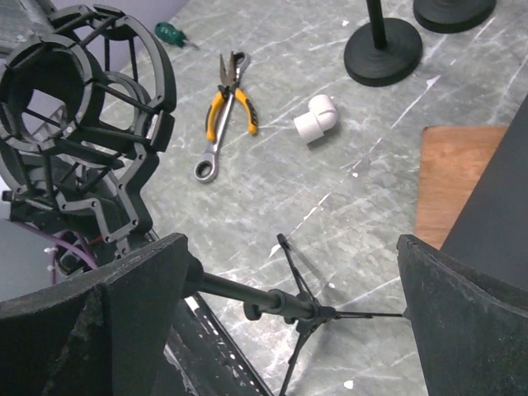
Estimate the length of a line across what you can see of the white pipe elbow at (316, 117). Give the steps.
Real size ~ 6.0 cm
Opposite edges: (299, 133), (332, 103)
Size in the image = sqrt((332 - 299)**2 + (133 - 103)**2) = 45 px
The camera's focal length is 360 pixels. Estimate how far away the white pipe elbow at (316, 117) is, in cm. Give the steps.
Depth = focal length * real size / size in the image = 360 * 6.0 / 45 = 48.0 cm
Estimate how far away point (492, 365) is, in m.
0.07
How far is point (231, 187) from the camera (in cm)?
51.5
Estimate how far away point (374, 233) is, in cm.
42.8
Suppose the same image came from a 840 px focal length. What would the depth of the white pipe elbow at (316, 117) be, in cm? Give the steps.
Depth = focal length * real size / size in the image = 840 * 6.0 / 45 = 112.0 cm
